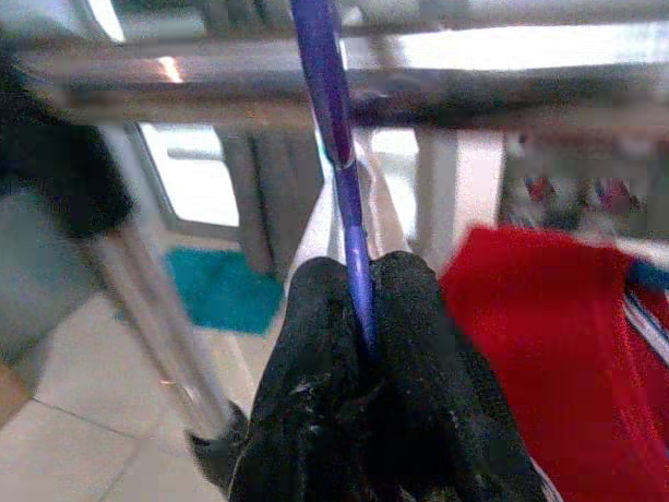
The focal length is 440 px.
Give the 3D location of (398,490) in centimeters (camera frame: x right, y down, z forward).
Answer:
(0.9, 3.4, 6.3)

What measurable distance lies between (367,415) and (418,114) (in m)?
0.06

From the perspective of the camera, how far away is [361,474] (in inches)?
2.42

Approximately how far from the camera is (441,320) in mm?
69

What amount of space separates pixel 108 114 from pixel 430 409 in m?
0.13

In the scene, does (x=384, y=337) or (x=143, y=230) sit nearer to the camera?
(x=384, y=337)

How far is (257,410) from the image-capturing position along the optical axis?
0.06m

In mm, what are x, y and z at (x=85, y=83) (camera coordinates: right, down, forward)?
(-73, -49, 127)

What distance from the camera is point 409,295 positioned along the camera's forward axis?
7.5 centimetres

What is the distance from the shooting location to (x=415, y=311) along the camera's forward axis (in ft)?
0.23

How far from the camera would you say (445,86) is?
98 mm

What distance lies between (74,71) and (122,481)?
3.569 ft

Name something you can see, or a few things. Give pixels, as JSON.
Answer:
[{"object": "purple hanger", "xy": [330, 151]}]

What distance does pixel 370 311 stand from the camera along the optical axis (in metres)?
0.07

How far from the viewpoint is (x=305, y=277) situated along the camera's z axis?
3.51 inches

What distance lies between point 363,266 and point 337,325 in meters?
0.01
